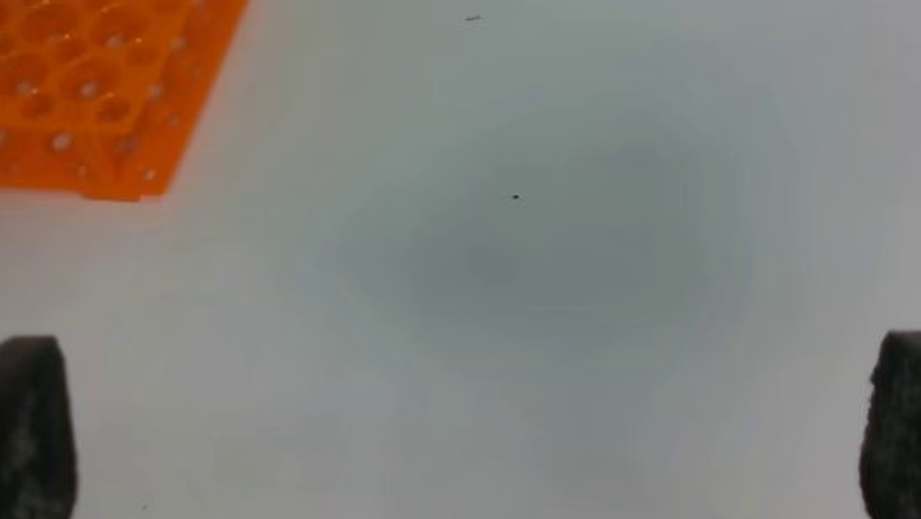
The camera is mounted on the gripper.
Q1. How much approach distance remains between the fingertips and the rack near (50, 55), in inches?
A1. about 14.4 in

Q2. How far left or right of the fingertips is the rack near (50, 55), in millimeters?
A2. 180 mm left

